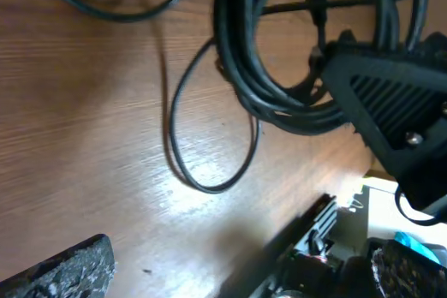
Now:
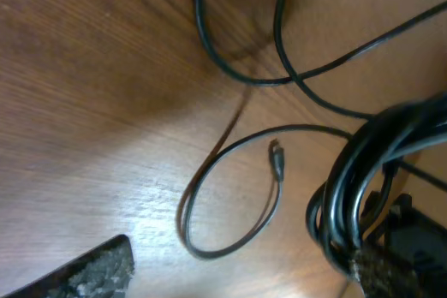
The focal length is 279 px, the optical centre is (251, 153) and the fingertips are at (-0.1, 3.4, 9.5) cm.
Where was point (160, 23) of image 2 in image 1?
[19, 16]
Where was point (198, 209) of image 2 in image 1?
[188, 156]
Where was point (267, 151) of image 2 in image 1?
[217, 72]
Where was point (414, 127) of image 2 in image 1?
out of view
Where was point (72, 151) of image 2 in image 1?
[39, 173]
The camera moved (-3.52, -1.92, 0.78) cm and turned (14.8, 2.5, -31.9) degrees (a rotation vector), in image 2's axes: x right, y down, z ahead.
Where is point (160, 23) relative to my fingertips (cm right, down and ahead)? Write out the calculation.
In image 1: (19, 16)
Lens distortion: small
Without the rotation = (19, 16) rotated by (-14.8, -2.5, 31.9) degrees = (110, 0)
Disparity in x = 110 − 160 = -50 px
Pixels from centre = 110 − 251 = -141 px
Depth = (focal length × move right − pixels from centre × move ahead) ÷ disparity = (279 × (-3.52) − (-141) × 0.78) ÷ (-50) = (-982.08 − (-109.98)) ÷ (-50) = -872.1 ÷ (-50) = 17.4 cm
Right of the camera = (x − centre x) × depth ÷ focal length = (160 − 251) × 17.4 ÷ 279 = -5.7 cm
Down from the camera = (y − centre y) × depth ÷ focal length = (23 − 153) × 17.4 ÷ 279 = -8.1 cm
From the fingertips = (right, down, depth) − fingertips = (-5.7, -8.1, 17.4) − (-0.1, 3.4, 9.5) = (-5.6, -11.5, 7.9) cm
Between the fingers? no
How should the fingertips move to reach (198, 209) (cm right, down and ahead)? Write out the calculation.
In image 1: (188, 156)
Lens distortion: small
Without the rotation = (188, 156) rotated by (-14.8, -2.5, 31.9) degrees = (163, 188)
Disparity in x = 163 − 198 = -35 px
Pixels from centre = 163 − 251 = -88 px
Depth = (focal length × move right − pixels from centre × move ahead) ÷ disparity = (279 × (-3.52) − (-88) × 0.78) ÷ (-35) = (-982.08 − (-68.64)) ÷ (-35) = -913.44 ÷ (-35) = 26.1 cm
Right of the camera = (x − centre x) × depth ÷ focal length = (198 − 251) × 26.1 ÷ 279 = -5.0 cm
Down from the camera = (y − centre y) × depth ÷ focal length = (209 − 153) × 26.1 ÷ 279 = 5.2 cm
From the fingertips = (right, down, depth) − fingertips = (-5.0, 5.2, 26.1) − (-0.1, 3.4, 9.5) = (-4.9, 1.8, 16.6) cm
Between the fingers? no
